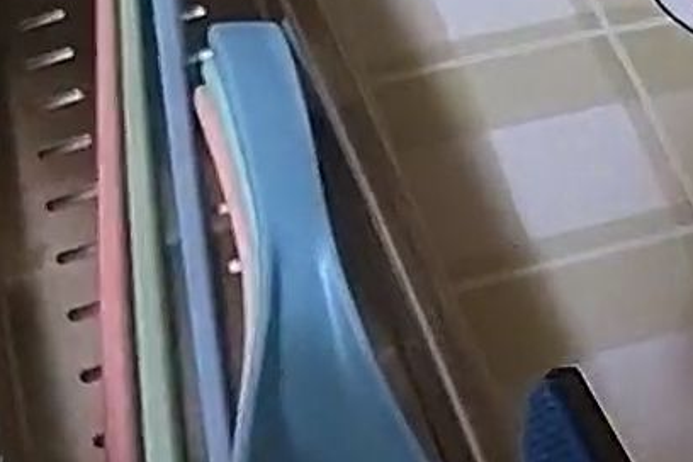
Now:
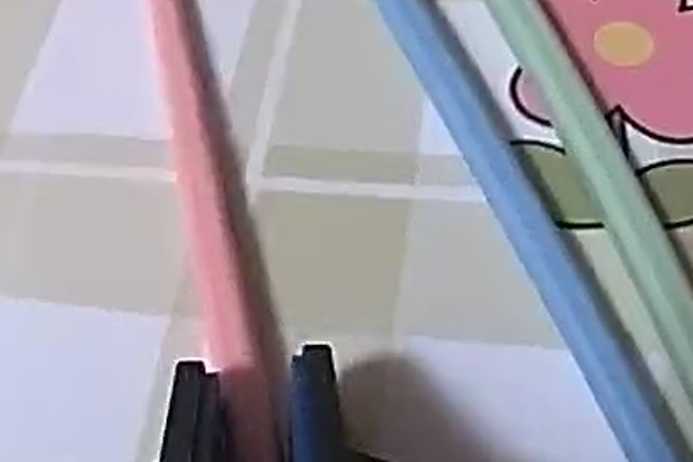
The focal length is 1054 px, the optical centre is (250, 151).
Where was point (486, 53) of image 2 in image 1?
out of view
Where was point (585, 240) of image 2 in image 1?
out of view
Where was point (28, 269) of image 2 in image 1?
out of view
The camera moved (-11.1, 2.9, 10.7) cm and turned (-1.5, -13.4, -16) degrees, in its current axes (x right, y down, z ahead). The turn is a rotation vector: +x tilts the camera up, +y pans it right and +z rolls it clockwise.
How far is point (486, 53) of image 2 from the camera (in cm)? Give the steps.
Same point in image 1: out of view, so can't triangulate
Depth by eye ≈ 16.2 cm
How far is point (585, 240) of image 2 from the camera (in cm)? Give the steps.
Same point in image 1: out of view, so can't triangulate
Depth by eye ≈ 13.8 cm
